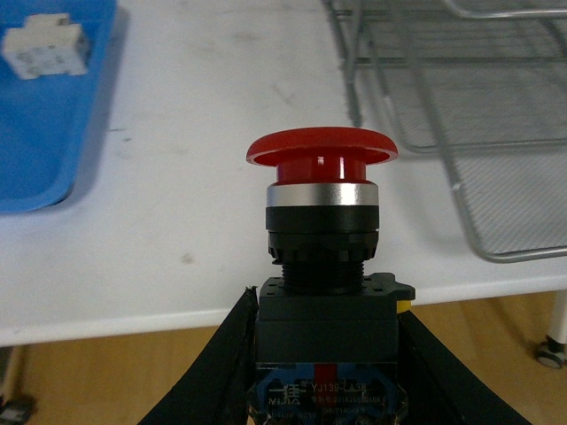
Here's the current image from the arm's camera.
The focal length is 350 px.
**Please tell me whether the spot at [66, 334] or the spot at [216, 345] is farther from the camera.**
spot at [66, 334]

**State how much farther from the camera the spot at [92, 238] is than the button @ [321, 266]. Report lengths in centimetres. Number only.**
23.0

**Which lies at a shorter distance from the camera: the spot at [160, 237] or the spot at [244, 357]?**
spot at [244, 357]

